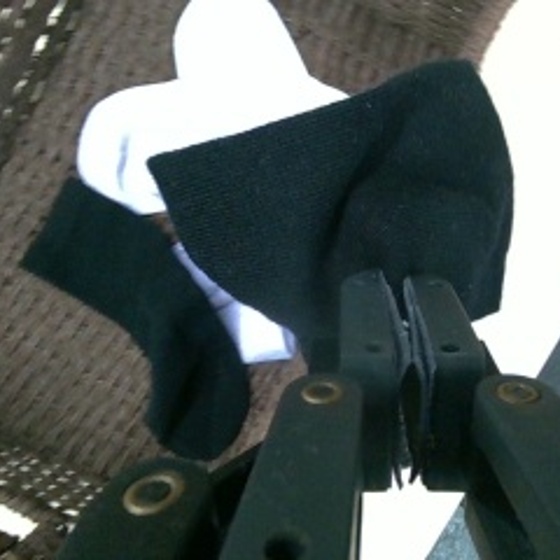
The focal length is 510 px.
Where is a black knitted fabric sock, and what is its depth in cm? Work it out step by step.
Pixel: (101, 253)
Endpoints: (56, 202), (236, 434)
Size in the image = √((236 − 56)² + (434 − 202)²) = 294 px
Actual size ≈ 19.8 cm
Distance from the camera = focal length × actual size ÷ size in the image = 510 × 19.8 ÷ 294 = 34.3 cm
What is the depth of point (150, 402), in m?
0.321
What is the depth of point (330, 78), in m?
0.342
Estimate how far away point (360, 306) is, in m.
0.103
